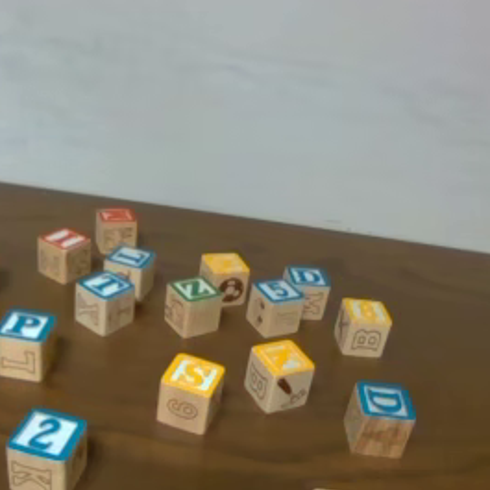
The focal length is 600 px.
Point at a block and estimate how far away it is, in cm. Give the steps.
Location: (49, 439)
Opposite edges: (8, 444), (84, 466)
Apparent size = sqrt((84 - 8)**2 + (466 - 444)**2) = 79 px
True size ~ 3.9 cm
Depth = focal length * true size / apparent size = 600 * 3.9 / 79 = 29.6 cm
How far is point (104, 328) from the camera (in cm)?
41.0
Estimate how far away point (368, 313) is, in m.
0.42
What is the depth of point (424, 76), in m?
0.54
